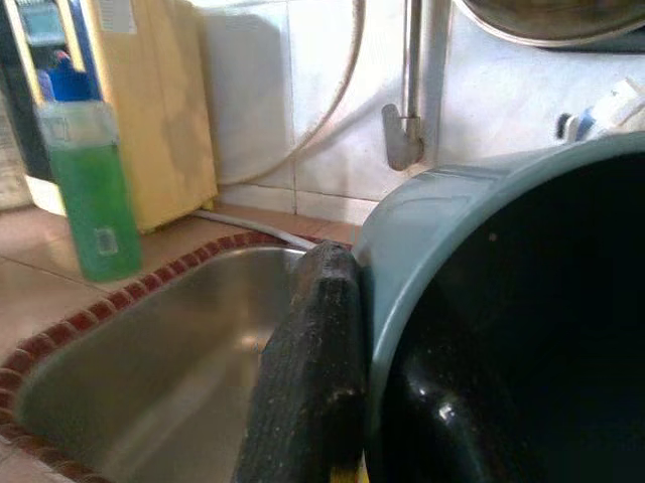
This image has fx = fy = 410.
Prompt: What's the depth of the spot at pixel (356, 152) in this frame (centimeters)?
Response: Around 51.6 cm.

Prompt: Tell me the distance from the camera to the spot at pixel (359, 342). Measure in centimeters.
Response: Roughly 5.3 cm.

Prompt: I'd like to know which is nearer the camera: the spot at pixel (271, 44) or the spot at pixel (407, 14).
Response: The spot at pixel (407, 14) is the nearer one.

